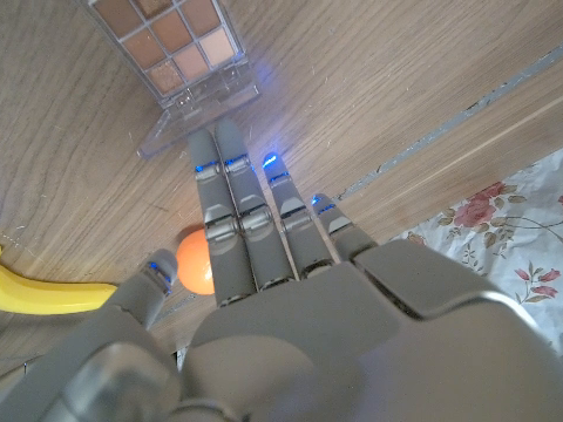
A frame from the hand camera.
Is the palette at <174, 47> in front of the spot at <528, 311>, as seen from the camera? (yes/no)
Answer: Yes.
Between the spot at <533, 36> and the spot at <4, 199>, which is at greater depth?
Answer: The spot at <533, 36>.
Give me the depth of the spot at <297, 65>. Answer in centimetres.
Answer: ~19.9 centimeters.
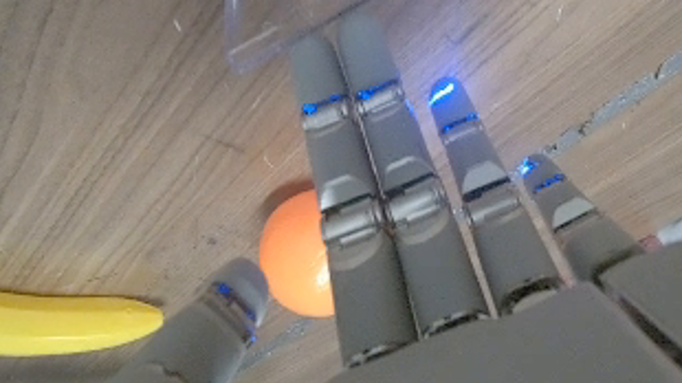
Is the spot at <251, 373> in front of the spot at <93, 47>, as seen from the camera? (yes/no)
Answer: No.
Between the spot at <271, 47> and the spot at <535, 78>, which is at greater depth?
Answer: The spot at <535, 78>.
Give me the depth of the spot at <564, 3>. Answer in centimetres.
Answer: ~23.6 centimeters.
